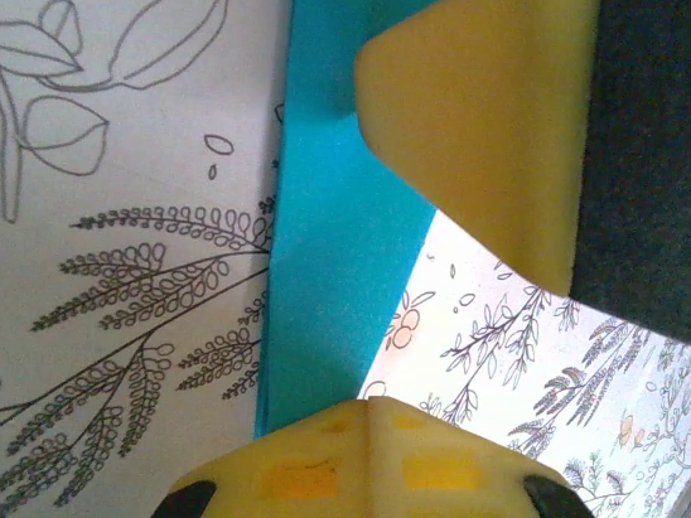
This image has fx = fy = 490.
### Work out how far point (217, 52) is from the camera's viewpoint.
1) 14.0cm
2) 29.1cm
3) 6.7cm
3)

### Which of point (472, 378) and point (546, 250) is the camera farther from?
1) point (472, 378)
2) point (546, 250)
1)

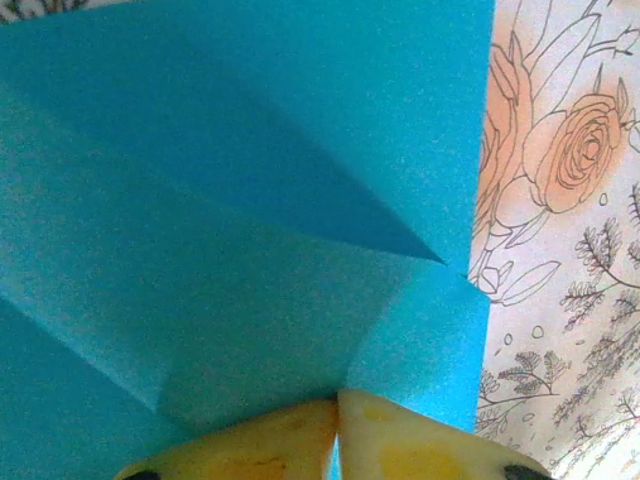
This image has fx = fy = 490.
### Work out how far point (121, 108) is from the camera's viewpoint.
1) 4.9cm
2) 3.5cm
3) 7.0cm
1)

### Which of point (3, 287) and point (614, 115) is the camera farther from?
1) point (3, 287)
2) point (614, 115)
2)

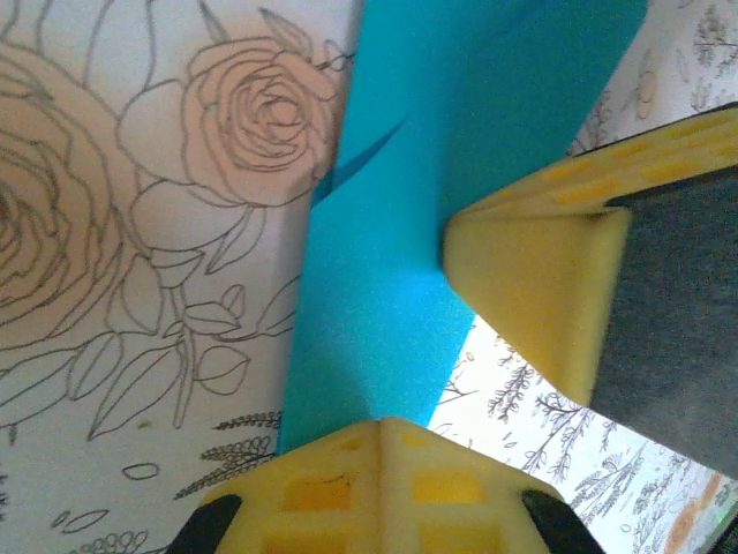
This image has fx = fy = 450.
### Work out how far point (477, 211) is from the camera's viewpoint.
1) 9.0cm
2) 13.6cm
1)

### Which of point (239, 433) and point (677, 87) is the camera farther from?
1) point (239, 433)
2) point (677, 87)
2)

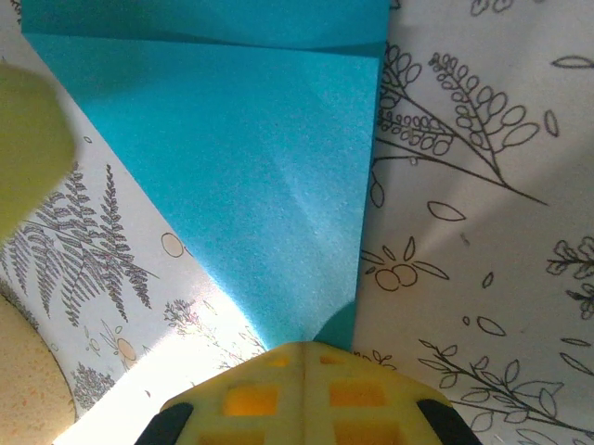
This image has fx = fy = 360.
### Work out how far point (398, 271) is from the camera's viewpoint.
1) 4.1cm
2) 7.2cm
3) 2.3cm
2)

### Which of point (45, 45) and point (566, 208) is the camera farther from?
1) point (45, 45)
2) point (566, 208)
1)

